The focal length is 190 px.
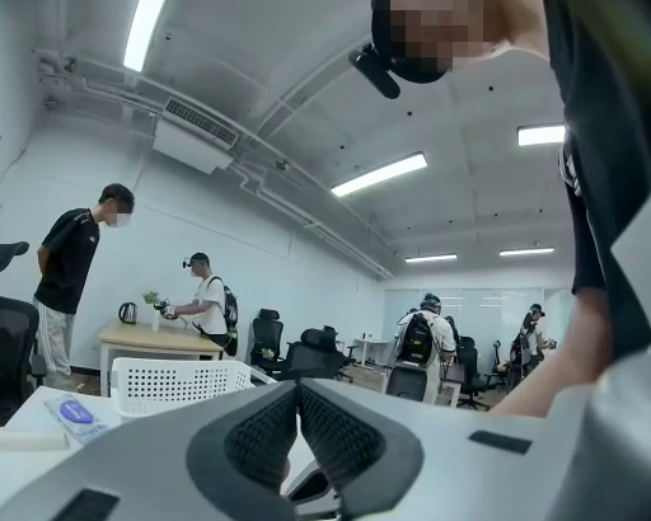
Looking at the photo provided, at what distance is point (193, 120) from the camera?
1.605 m

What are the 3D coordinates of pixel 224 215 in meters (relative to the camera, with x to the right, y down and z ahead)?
(-1.541, -0.737, 2.717)

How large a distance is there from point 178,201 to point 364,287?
498.4 centimetres

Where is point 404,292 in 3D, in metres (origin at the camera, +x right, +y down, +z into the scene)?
(2.496, 0.969, 5.830)

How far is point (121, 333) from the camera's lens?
981 mm

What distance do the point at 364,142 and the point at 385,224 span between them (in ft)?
8.732

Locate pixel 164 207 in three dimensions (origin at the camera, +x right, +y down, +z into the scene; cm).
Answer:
(-211.5, -78.2, 203.8)

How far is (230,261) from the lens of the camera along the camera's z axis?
2715 mm

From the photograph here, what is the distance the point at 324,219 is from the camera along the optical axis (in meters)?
4.115

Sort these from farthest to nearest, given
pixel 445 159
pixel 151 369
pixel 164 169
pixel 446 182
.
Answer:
pixel 446 182 > pixel 445 159 > pixel 164 169 > pixel 151 369

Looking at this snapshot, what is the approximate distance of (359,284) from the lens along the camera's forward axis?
544.5cm

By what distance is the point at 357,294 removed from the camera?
5360mm

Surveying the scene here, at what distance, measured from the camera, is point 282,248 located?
138.96 inches

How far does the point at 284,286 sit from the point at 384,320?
3.844m

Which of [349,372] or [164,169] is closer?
[164,169]

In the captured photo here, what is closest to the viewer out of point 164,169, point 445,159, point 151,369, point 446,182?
point 151,369

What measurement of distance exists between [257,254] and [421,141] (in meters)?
3.140

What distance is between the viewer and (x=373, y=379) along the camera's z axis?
12.354 feet

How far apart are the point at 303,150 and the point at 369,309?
4655 mm

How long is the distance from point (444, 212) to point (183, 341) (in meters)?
5.300

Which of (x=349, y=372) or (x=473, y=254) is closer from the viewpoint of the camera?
(x=349, y=372)

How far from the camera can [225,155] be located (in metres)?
2.083
